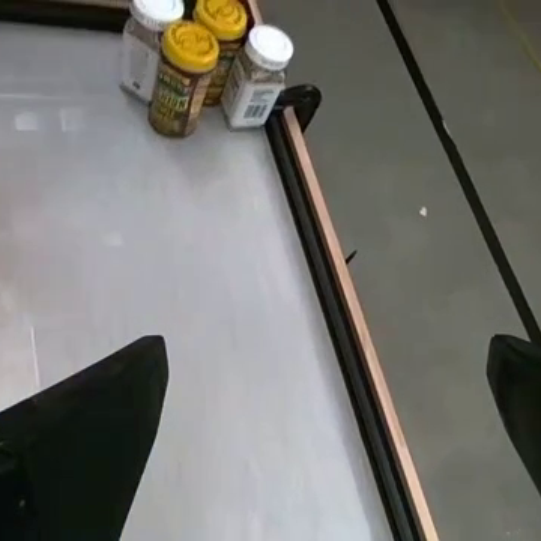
Q1. If the gripper moves right, does it get farther from the white lid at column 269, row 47? Reply YES or NO.
A1. YES

Q2. Picture the gripper moving 0.3 m forward the way it points: would its fingertips end up past the yellow-lidded spice jar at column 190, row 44? Reply YES or NO.
A2. NO

Q3. which way from the jaws is the yellow-lidded spice jar in the image, right or left?
A3. left

Q4. Quick one: down or up in the image to get the gripper lined up with the yellow-lidded spice jar?
A4. up

